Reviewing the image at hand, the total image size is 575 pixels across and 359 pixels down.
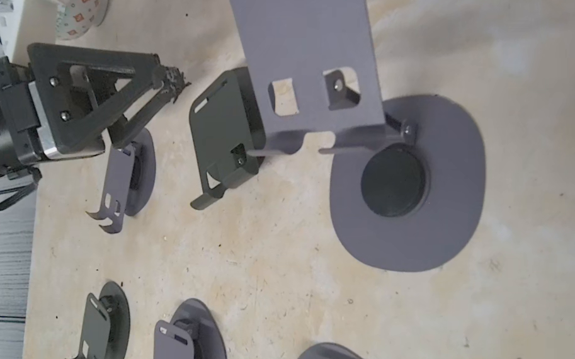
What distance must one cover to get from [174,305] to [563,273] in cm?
27.5

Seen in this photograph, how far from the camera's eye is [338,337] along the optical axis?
23.9cm

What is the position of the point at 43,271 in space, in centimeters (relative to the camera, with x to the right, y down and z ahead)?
(-36.5, 12.8, 58.7)

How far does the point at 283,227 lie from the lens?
0.905 feet

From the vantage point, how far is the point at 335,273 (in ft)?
0.805

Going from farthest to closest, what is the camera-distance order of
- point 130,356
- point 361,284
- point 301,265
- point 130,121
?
point 130,356
point 130,121
point 301,265
point 361,284

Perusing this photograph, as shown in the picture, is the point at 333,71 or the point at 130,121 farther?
the point at 130,121

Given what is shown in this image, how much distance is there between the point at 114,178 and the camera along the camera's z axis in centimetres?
41.2

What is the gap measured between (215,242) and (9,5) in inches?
8.37

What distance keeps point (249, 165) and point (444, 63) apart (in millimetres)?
125

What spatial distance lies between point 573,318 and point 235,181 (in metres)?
0.192

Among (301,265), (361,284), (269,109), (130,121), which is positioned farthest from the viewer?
(130,121)

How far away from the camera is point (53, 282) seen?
1.811ft

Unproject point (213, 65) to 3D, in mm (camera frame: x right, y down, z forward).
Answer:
(-63, -87, 349)

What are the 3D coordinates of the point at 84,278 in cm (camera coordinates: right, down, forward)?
(-24.7, 11.3, 48.2)

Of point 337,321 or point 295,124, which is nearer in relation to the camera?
point 295,124

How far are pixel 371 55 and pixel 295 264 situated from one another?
147 mm

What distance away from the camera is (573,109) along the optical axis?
0.594ft

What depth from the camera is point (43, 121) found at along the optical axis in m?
0.243

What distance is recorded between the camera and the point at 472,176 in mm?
201

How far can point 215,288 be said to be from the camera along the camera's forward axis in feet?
1.037

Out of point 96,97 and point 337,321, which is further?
point 96,97

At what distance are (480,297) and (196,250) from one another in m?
0.213
